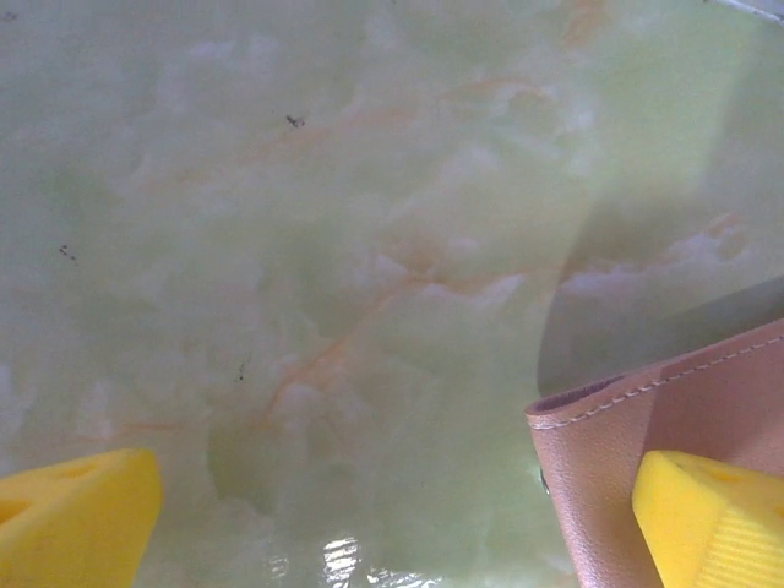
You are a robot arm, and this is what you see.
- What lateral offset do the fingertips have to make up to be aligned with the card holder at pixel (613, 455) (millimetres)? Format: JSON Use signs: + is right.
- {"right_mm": 42}
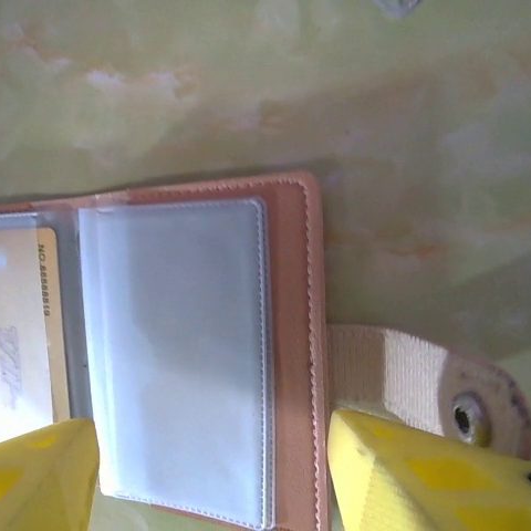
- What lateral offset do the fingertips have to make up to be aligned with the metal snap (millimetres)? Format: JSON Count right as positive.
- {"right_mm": 64}
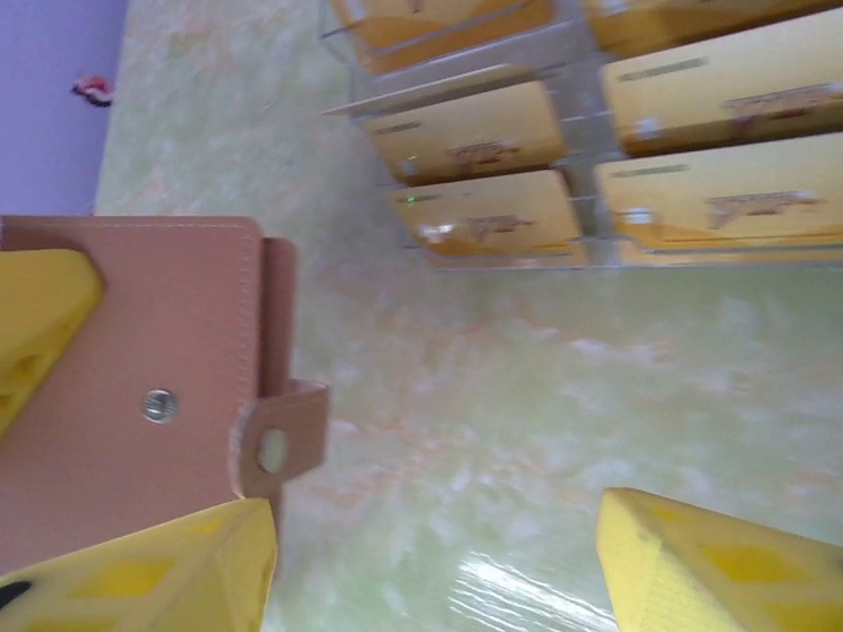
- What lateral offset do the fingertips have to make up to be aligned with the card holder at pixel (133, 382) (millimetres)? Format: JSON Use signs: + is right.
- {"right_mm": -82}
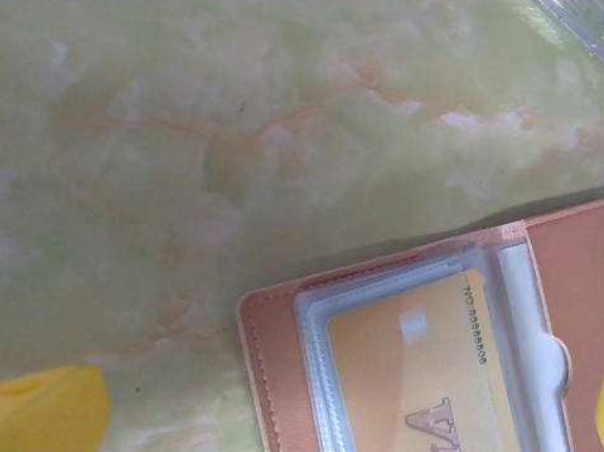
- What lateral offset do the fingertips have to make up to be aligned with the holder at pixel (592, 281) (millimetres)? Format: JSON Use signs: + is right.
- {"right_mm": 92}
